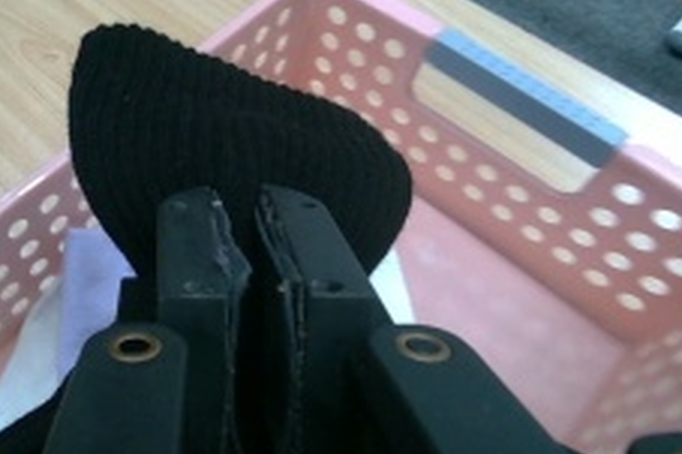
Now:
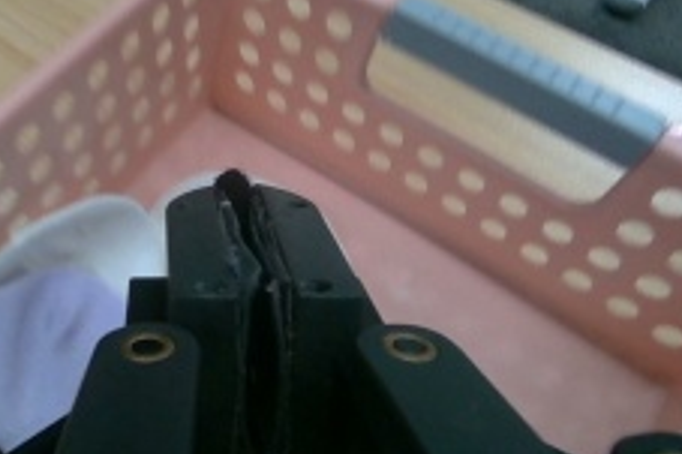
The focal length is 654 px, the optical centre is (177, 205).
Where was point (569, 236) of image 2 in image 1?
[557, 218]
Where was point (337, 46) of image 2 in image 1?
[392, 64]
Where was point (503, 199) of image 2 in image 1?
[509, 188]
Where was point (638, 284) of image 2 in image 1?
[606, 258]
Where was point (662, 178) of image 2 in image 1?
[620, 175]
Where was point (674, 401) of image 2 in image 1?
[632, 354]
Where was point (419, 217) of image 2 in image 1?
[446, 201]
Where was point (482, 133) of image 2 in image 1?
[505, 143]
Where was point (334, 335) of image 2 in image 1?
on the gripper
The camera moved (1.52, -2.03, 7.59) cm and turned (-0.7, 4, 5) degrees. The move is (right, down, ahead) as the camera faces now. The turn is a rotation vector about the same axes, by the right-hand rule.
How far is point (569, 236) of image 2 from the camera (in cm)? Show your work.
Same point in image 1: (557, 218)
Lens distortion: small
Corrected for the turn = (557, 218) rotated by (0.7, -4, -5) degrees = (498, 180)
Shift in x = 498 − 569 = -71 px
Pixels from centre = 498 − 177 = 321 px
Depth = (focal length × move right − pixels from centre × move ahead) / shift = (654 × 1.52 − 321 × 7.59) / (-71) = (994.08 − 2436.39) / (-71) = -1442.31 / (-71) = 20.3 cm
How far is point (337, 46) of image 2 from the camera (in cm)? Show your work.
Same point in image 1: (392, 64)
Lens distortion: small
Corrected for the turn = (392, 64) rotated by (0.7, -4, -5) degrees = (330, 43)
Shift in x = 330 − 337 = -7 px, too small to triangulate
Estimated depth ≈ 21.4 cm
